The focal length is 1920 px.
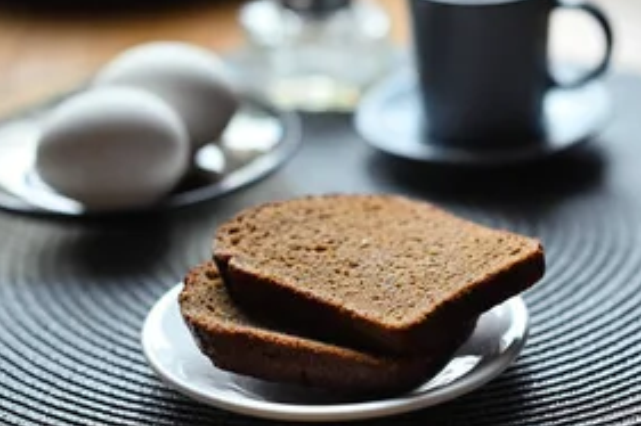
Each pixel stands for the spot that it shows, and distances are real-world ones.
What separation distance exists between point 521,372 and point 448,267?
6 centimetres

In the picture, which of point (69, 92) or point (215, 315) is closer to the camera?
point (215, 315)

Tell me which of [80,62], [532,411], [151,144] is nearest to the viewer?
[532,411]

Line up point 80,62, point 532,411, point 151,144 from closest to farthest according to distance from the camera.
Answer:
point 532,411
point 151,144
point 80,62

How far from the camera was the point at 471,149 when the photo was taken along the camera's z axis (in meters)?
1.06

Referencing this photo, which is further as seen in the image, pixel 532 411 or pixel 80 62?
pixel 80 62

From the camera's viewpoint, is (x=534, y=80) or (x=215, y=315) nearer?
(x=215, y=315)

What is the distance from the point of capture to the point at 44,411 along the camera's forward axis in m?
0.84

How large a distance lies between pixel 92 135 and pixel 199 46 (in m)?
0.29

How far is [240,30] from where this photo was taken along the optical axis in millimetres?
1297

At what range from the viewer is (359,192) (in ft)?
3.37

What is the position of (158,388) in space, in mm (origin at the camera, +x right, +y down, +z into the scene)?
(-71, 77, 854)

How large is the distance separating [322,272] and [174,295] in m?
0.08

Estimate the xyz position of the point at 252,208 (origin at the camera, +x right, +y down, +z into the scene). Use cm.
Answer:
(-3, 0, 93)

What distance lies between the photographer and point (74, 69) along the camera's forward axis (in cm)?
124

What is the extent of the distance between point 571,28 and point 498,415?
51 cm

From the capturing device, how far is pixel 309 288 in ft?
2.73

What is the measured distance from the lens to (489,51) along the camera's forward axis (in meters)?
1.04

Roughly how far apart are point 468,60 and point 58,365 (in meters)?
0.30

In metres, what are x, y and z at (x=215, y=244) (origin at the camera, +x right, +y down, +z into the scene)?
(-0.05, 0.01, 0.88)

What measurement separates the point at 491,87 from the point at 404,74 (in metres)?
0.11

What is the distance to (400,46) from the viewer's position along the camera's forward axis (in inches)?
49.0

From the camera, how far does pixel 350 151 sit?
1.09m
